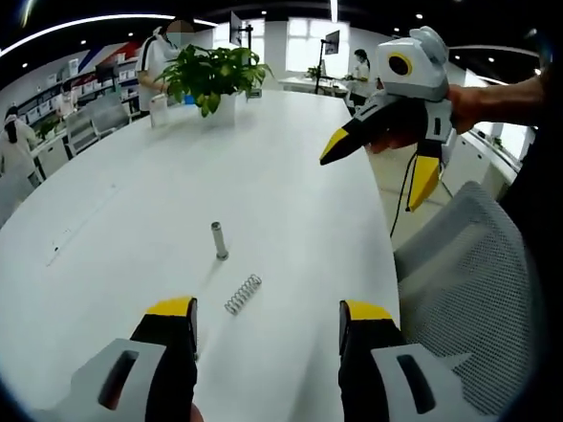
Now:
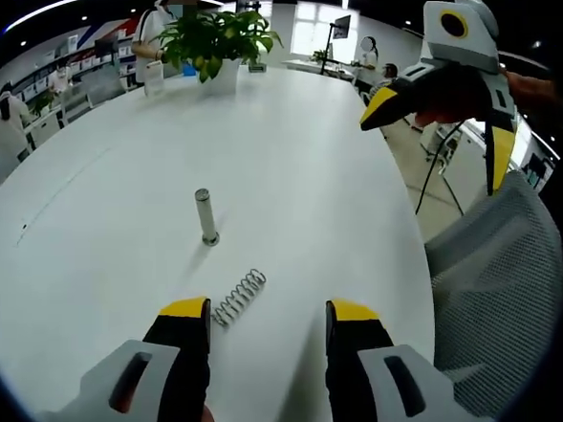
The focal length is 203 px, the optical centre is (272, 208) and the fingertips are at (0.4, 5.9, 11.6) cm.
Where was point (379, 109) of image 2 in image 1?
[335, 147]
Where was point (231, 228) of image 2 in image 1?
[237, 247]
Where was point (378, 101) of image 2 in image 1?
[333, 141]
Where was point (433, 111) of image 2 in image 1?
[386, 139]
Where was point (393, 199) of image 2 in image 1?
[369, 215]
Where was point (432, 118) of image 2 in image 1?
[386, 145]
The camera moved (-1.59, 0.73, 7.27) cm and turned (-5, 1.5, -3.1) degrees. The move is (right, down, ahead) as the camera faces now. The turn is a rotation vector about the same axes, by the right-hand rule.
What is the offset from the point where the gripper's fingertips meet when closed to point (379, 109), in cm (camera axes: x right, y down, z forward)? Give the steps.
Same point in image 1: (335, 147)
Lens distortion: too large to triangulate
Depth ~ 13.5 cm
Right of the camera ~ 8.9 cm
Down from the camera ~ -8.2 cm
Offset = (right, down, depth) - fingertips = (8.9, -8.2, 13.5) - (0.4, 5.9, 11.6) = (8.5, -14.1, 1.9) cm
If I closed now, would that point be between the fingertips? no
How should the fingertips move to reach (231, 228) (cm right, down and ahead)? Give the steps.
Same point in image 1: (237, 247)
Lens distortion: small
Without the rotation = (237, 247) rotated by (5, -1.5, 3.1) degrees = (230, 227)
Parallax in x = 230 - 231 = -1 px, too small to triangulate
Depth ~ 20.0 cm
Right of the camera = (x - centre x) * depth / focal length = (231 - 272) * 20.0 / 203 = -4.0 cm
Down from the camera = (y - centre y) * depth / focal length = (228 - 208) * 20.0 / 203 = 2.0 cm
Offset = (right, down, depth) - fingertips = (-4.0, 2.0, 20.0) - (0.4, 5.9, 11.6) = (-4.4, -3.9, 8.4) cm
If I closed now, would that point be between the fingertips? no
